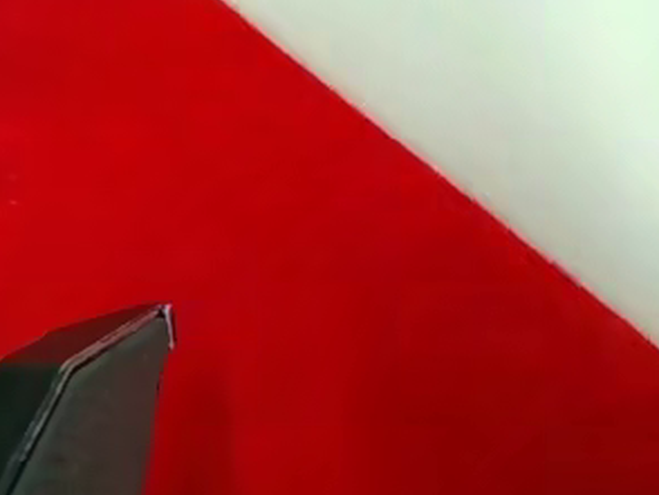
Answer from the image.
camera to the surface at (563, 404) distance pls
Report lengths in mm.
97 mm.

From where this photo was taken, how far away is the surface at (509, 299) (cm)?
It's 10.8 cm away.

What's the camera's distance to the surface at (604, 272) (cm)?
It's roughly 11.2 cm from the lens.

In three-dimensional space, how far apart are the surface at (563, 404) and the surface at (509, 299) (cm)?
It comes to 1.6 cm.

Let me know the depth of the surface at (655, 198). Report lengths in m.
Approximately 0.110 m.

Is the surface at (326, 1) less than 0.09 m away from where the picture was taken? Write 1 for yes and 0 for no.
0

